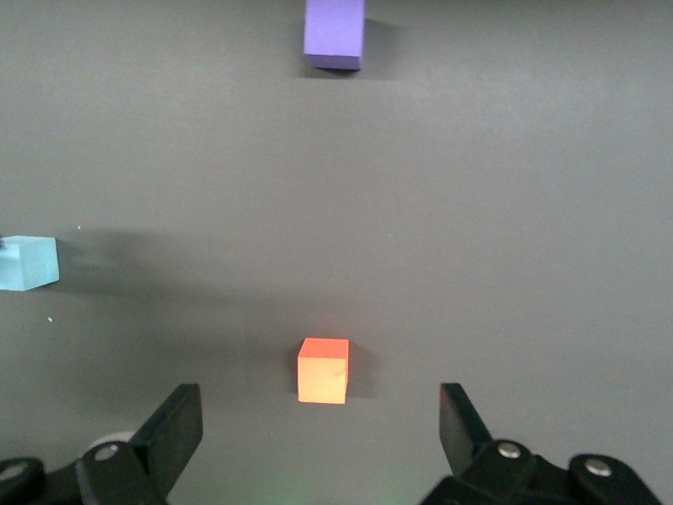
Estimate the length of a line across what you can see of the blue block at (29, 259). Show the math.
Real size ~ 6.8 cm
Endpoints: (29, 237), (29, 288)
Size in pixels = 288 - 237 = 51 px
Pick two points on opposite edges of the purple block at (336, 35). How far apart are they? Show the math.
Real size ~ 6.4 cm
Endpoints: (304, 35), (363, 35)
Size in pixels = 363 - 304 = 59 px
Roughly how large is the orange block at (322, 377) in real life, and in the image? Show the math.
Real size ~ 8.1 cm
Endpoints: (321, 402), (324, 339)
Size in pixels = sqrt((324 - 321)**2 + (402 - 339)**2) = 63 px
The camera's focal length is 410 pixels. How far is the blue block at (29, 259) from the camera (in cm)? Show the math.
Distance = focal length * real size / size in pixels = 410 * 6.8 / 51 = 54.7 cm
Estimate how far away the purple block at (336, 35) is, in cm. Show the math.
Distance = focal length * real size / size in pixels = 410 * 6.4 / 59 = 44.5 cm
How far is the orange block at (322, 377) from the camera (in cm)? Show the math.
Distance = focal length * real size / size in pixels = 410 * 8.1 / 63 = 52.7 cm
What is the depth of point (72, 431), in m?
0.619
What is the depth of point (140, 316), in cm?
57.5
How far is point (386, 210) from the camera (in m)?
0.523
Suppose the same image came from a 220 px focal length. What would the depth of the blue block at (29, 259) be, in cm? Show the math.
Distance = focal length * real size / size in pixels = 220 * 6.8 / 51 = 29.3 cm
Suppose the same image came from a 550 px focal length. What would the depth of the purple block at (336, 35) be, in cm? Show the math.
Distance = focal length * real size / size in pixels = 550 * 6.4 / 59 = 59.7 cm
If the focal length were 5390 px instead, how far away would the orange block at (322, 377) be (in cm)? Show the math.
Distance = focal length * real size / size in pixels = 5390 * 8.1 / 63 = 693.0 cm
